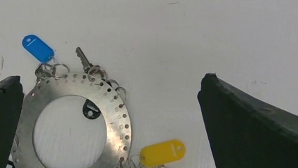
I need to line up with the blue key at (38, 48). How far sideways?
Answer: 0.094 metres to the left
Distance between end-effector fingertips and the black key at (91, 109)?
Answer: 0.209 metres
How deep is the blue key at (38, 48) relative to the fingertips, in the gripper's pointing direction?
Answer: 0.159 metres
